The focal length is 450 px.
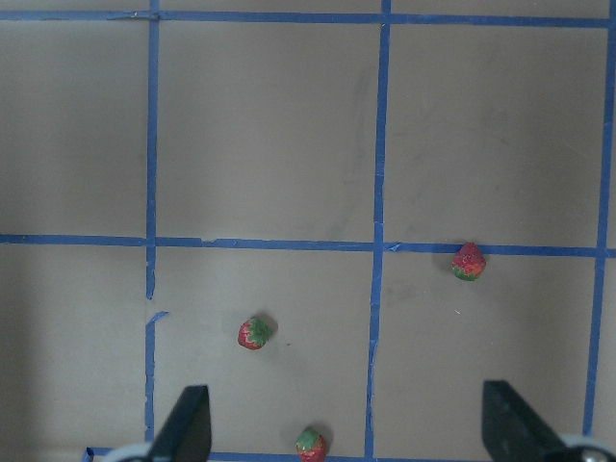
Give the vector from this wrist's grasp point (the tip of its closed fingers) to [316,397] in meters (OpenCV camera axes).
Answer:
(-0.005, 0.121, 0.326)

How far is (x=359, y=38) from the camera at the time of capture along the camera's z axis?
45.8 cm

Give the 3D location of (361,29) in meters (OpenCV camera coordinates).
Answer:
(0.053, -0.208, 0.457)

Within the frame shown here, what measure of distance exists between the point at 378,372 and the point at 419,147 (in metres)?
0.244

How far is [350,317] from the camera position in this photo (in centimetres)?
47.9

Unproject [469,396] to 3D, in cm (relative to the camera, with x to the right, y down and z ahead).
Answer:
(17.3, 17.7, 48.3)

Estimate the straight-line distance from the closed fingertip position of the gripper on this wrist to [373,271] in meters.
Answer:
0.321

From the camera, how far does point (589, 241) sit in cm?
46.9

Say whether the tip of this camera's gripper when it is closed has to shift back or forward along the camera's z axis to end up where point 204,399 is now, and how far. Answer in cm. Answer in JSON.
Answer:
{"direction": "back", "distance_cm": 2.2}

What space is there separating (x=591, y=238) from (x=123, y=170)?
19.60 inches

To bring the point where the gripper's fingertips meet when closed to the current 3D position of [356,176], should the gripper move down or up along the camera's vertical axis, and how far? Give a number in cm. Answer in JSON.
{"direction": "up", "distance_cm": 11.6}

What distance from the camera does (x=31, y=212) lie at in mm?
478

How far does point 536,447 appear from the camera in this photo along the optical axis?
0.363ft

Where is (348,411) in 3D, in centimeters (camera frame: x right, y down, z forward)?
(4.3, 19.5, 48.7)

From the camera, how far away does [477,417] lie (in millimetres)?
484

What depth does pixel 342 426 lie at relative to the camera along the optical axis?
48.8 centimetres

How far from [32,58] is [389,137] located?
0.383m

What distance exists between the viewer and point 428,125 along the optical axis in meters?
0.464

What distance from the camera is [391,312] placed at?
1.569ft

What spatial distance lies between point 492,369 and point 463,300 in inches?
3.20

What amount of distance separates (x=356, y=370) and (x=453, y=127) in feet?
0.908

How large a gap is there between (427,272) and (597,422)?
0.248 meters
